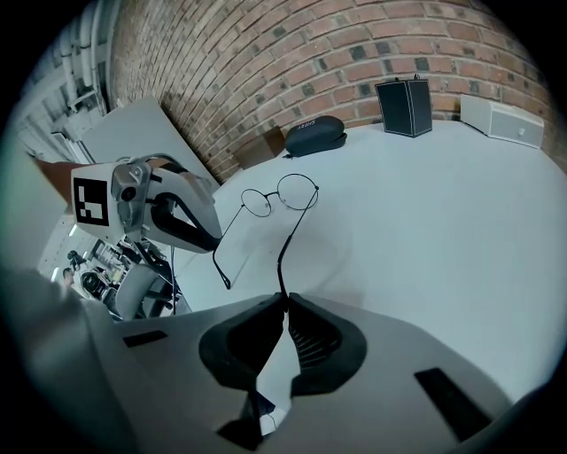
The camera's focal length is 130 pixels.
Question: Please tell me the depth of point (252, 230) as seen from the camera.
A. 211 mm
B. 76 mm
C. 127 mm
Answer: A.

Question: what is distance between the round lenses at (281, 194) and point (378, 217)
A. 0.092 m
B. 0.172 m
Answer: B.

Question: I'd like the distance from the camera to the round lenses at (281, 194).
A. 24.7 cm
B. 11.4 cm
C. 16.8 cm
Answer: A.

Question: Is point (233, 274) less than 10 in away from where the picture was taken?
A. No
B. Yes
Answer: B.

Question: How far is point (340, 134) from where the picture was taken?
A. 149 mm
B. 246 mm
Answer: B.

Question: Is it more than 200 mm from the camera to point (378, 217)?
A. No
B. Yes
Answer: A.

